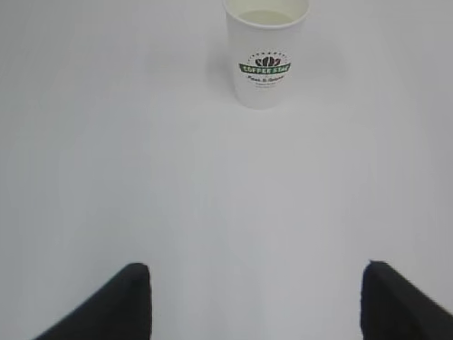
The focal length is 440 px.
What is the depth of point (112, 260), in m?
0.378
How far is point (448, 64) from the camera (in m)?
0.568
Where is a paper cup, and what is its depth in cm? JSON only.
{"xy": [267, 9], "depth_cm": 48.3}
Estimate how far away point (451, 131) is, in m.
0.494
